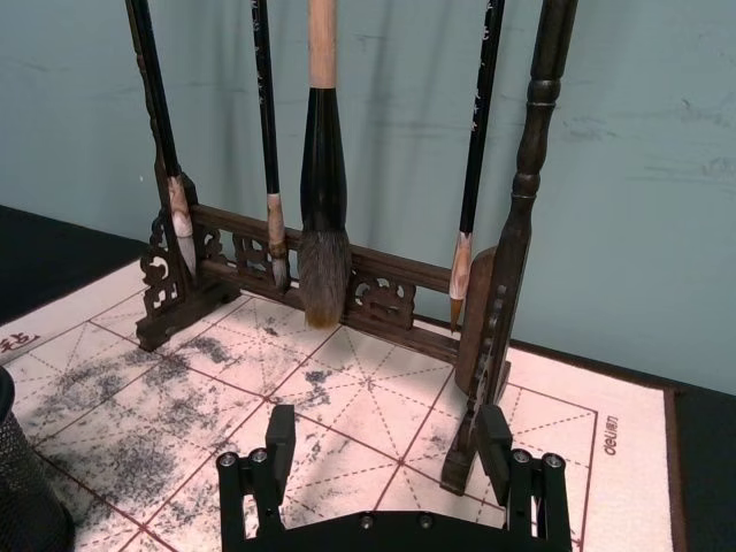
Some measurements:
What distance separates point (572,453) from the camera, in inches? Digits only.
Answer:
11
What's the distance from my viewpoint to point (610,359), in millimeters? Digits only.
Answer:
353
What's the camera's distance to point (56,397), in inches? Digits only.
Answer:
12
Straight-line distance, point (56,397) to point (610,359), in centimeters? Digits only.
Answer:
41
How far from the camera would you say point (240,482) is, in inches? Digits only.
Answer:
5
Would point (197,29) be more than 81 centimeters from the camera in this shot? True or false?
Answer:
False
